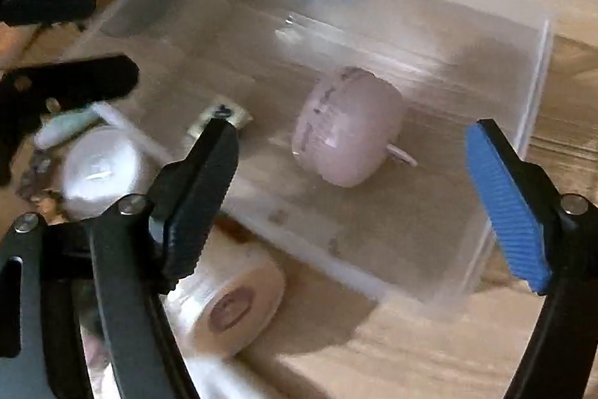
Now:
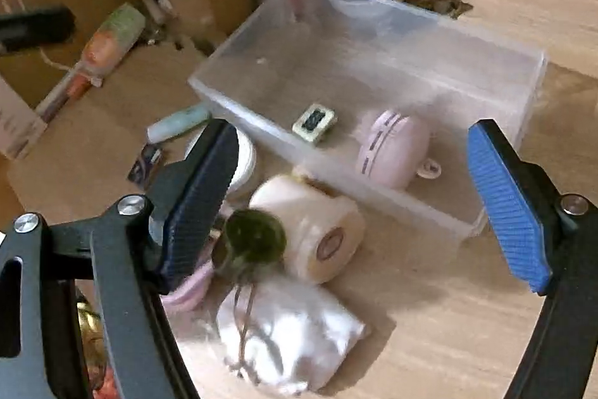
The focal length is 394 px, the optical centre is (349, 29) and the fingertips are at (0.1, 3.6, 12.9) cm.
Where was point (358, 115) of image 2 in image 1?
[283, 111]
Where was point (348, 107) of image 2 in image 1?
[270, 100]
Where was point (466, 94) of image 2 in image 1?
[439, 75]
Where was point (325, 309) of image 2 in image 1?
[233, 394]
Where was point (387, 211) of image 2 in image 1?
[315, 265]
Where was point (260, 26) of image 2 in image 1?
out of view
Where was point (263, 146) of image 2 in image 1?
[153, 156]
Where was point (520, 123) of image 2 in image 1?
[516, 112]
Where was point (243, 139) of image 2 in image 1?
[129, 147]
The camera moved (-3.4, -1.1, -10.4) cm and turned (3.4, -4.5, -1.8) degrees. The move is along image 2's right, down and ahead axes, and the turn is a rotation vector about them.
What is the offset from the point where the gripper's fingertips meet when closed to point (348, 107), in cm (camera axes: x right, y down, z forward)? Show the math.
Match in image 1: (270, 100)
Lens distortion: small
Corrected for the turn = (270, 100) rotated by (-3.4, 4.5, 1.8) degrees = (298, 121)
Shift in x = 298 - 348 = -50 px
Pixels from centre = 298 - 349 = -51 px
Depth = (focal length * move right - pixels from centre * move ahead) / shift = (394 * (-3.4) - (-51) * (-10.4)) / (-50) = (-1339.6 - 530.4) / (-50) = -1870 / (-50) = 37.4 cm
Right of the camera = (x - centre x) * depth / focal length = (348 - 349) * 37.4 / 394 = -0.1 cm
Down from the camera = (y - centre y) * depth / focal length = (107 - 29) * 37.4 / 394 = 7.4 cm
Offset = (right, down, depth) - fingertips = (-0.1, 7.4, 37.4) - (0.1, 3.6, 12.9) = (-0.2, 3.8, 24.5) cm
Between the fingers? no
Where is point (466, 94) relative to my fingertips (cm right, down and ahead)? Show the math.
Match in image 1: (439, 75)
Lens distortion: small
Corrected for the turn = (439, 75) rotated by (-3.4, 4.5, 1.8) degrees = (471, 104)
Shift in y = 104 - 94 = 10 px
Pixels from centre = 104 - 29 = 75 px
Depth = (focal length * move down - pixels from centre * move ahead) / shift = (394 * (-1.1) - 75 * (-10.4)) / 10 = (-433.4 - (-780)) / 10 = 346.6 / 10 = 34.7 cm
Right of the camera: about 10.8 cm
Down from the camera: about 5.9 cm
Offset = (right, down, depth) - fingertips = (10.8, 5.9, 34.7) - (0.1, 3.6, 12.9) = (10.7, 2.3, 21.8) cm
Between the fingers? no
